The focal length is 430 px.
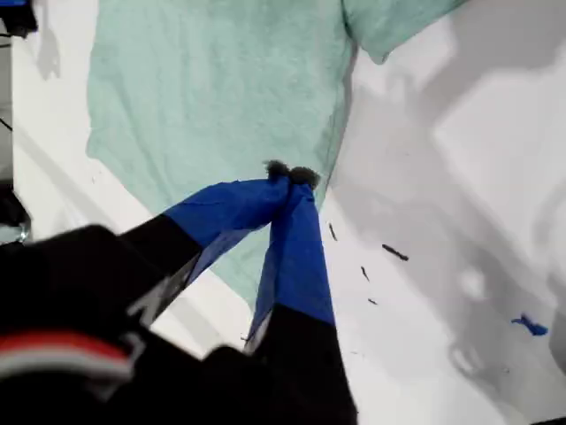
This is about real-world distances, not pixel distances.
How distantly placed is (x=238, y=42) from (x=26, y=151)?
45.1 cm

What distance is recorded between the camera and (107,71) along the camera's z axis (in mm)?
377

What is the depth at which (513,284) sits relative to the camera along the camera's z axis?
8.73 inches

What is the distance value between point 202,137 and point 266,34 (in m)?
0.097

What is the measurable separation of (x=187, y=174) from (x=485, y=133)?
8.63 inches

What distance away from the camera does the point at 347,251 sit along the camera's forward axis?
0.272 meters

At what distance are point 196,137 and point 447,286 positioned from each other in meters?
0.203

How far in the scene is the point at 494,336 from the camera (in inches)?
9.17

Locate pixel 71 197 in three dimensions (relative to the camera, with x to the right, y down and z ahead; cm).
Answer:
(-25.6, -1.9, 53.7)

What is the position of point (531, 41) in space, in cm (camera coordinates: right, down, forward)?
(11.2, -7.7, 19.5)

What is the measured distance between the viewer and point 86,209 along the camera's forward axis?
51.5 cm

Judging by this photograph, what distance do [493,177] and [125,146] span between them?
0.313 m

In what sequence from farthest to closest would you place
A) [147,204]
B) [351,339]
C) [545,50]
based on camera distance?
[147,204], [351,339], [545,50]

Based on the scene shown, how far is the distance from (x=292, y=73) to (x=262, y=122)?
41 mm

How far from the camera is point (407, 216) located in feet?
0.797

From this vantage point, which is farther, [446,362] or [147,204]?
[147,204]

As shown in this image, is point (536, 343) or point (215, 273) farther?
point (215, 273)

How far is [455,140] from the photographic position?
220 mm

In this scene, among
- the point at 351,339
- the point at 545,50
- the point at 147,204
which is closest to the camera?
the point at 545,50

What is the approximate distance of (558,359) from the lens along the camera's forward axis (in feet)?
0.716

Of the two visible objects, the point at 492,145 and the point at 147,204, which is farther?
the point at 147,204

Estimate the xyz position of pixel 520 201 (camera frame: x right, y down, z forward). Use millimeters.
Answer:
(116, -6, 212)

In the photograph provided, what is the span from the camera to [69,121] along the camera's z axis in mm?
480
